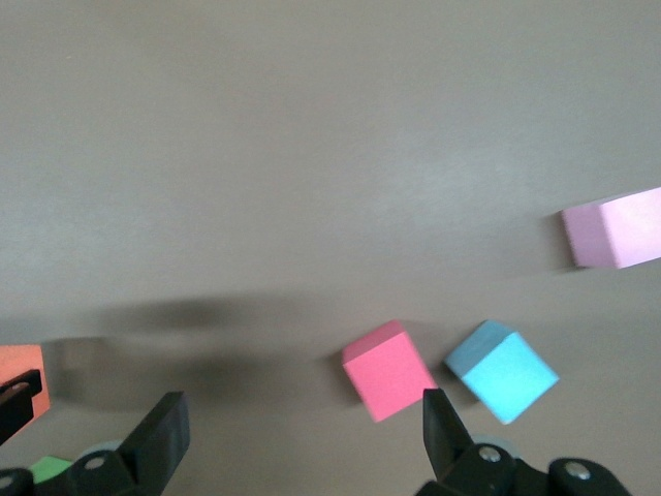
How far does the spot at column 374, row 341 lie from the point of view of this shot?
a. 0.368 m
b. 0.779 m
a
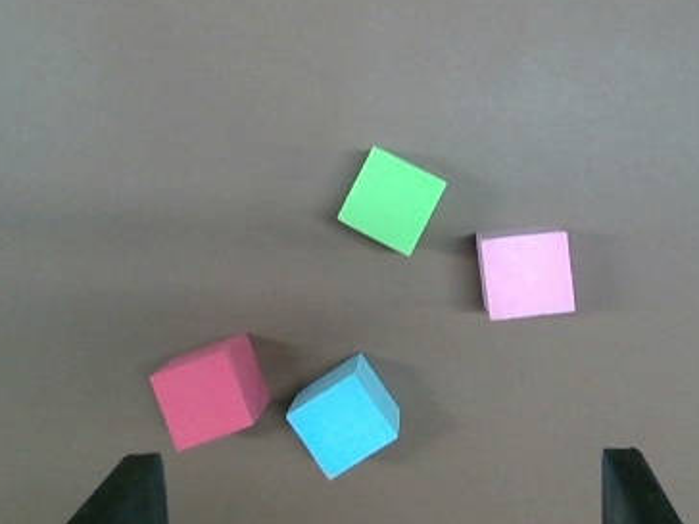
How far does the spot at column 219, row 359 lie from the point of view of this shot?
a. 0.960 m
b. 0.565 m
b
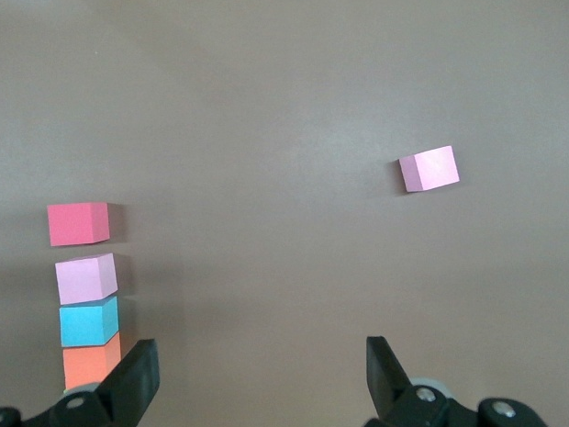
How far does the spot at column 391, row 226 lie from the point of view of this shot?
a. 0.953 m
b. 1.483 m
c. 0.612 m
c
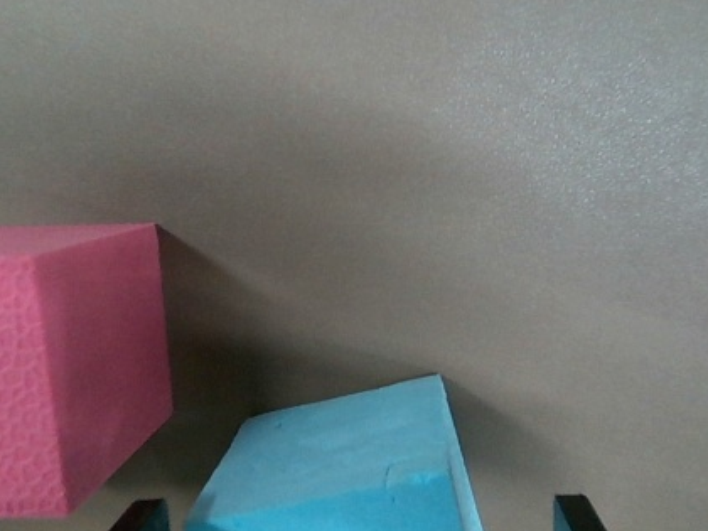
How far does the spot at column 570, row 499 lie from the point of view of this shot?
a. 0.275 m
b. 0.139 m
b
